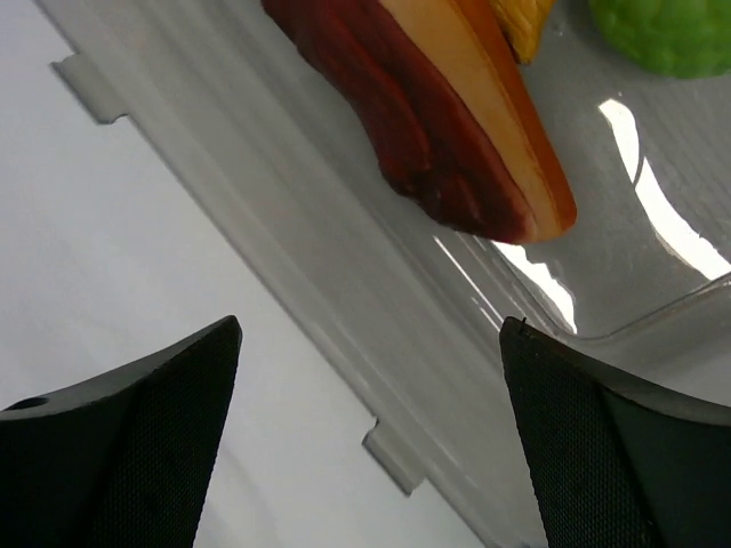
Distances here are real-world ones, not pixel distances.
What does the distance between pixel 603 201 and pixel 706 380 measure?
10.8 centimetres

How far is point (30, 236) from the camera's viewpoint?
428 millimetres

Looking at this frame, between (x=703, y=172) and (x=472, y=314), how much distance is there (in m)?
0.136

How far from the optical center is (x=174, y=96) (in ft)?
1.014

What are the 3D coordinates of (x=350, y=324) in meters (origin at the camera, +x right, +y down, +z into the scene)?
(-0.015, 0.033, 0.313)

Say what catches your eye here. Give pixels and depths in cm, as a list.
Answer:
- green lime (668, 34): 16.6 cm

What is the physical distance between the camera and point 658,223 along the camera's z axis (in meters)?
0.221

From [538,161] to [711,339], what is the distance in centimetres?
14.0

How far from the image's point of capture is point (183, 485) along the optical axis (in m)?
0.105

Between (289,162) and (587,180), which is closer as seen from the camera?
(587,180)

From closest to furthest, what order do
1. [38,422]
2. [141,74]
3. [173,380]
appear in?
1. [38,422]
2. [173,380]
3. [141,74]

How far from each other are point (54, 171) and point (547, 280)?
40.9cm

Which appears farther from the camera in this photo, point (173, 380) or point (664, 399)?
point (173, 380)

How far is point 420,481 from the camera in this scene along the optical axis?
33.7 centimetres

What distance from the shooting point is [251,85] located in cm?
28.2

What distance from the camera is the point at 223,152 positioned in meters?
0.307

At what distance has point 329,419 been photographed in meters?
0.351

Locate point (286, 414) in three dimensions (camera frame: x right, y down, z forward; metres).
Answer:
(-0.070, 0.114, 0.368)
